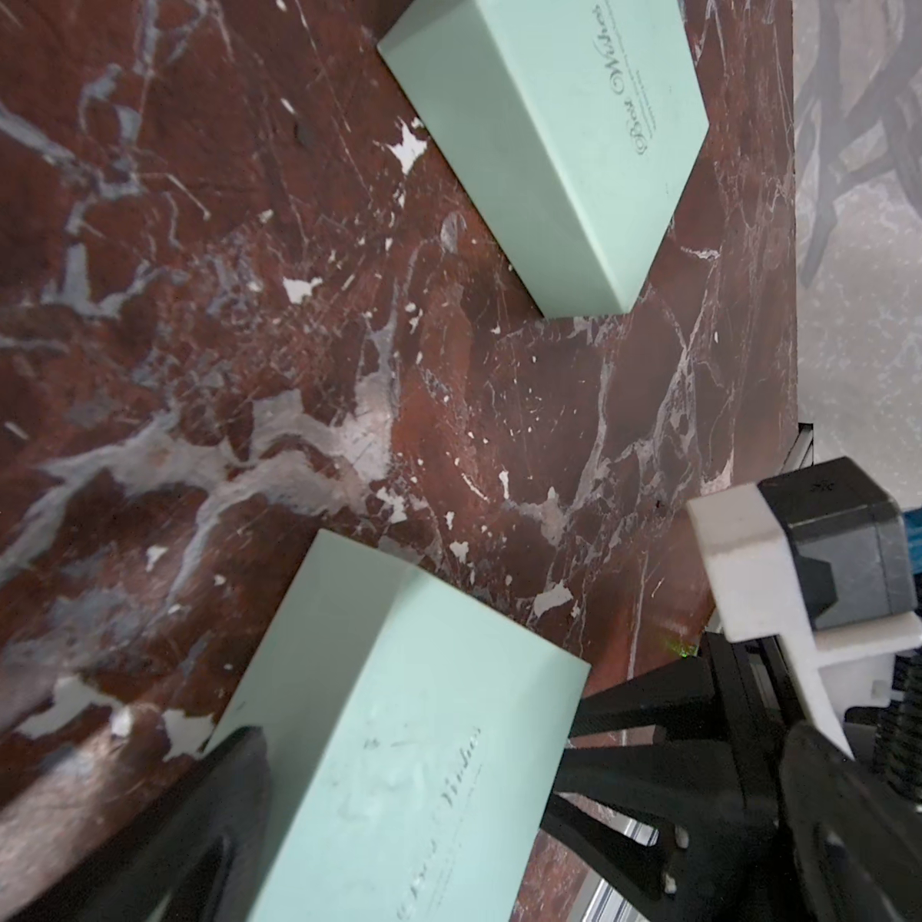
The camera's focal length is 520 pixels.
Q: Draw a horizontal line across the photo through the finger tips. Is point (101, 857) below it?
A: yes
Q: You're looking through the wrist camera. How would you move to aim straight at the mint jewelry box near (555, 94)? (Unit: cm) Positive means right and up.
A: 0.8, 10.6
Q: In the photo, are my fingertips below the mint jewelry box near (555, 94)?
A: yes
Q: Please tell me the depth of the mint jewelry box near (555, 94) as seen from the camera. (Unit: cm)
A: 13.0
